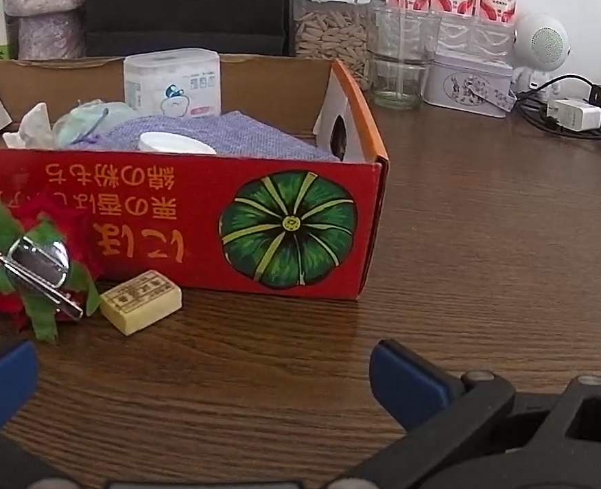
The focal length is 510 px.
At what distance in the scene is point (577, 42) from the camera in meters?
0.634

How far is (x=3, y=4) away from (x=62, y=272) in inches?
23.04

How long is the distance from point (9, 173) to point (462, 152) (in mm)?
374

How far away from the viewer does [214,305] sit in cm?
23.1

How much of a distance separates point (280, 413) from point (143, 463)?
0.173ft

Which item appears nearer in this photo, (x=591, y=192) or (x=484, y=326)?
(x=484, y=326)

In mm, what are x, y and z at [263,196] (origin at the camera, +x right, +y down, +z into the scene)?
(-15, -20, 210)

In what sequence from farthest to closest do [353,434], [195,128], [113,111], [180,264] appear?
1. [195,128]
2. [113,111]
3. [180,264]
4. [353,434]

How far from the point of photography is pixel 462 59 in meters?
0.544

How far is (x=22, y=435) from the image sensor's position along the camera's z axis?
0.154 meters

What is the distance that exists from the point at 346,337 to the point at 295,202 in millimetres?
63

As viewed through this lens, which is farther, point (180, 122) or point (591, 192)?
point (591, 192)

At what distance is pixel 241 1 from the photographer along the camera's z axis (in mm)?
546

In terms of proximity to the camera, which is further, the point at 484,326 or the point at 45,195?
the point at 484,326

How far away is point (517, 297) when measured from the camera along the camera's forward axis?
0.257 metres

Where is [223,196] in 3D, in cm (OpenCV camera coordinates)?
(-3.2, -2.0, 21.0)

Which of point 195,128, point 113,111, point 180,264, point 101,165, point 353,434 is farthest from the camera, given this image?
point 195,128

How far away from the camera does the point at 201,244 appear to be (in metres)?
0.223

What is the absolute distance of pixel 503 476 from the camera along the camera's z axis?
6.1cm

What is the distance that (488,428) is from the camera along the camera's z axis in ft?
0.261

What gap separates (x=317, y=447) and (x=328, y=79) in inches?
12.21

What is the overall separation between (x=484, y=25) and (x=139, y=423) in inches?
24.66

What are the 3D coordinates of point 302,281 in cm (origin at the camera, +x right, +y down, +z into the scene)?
(0.1, 1.7, 23.5)
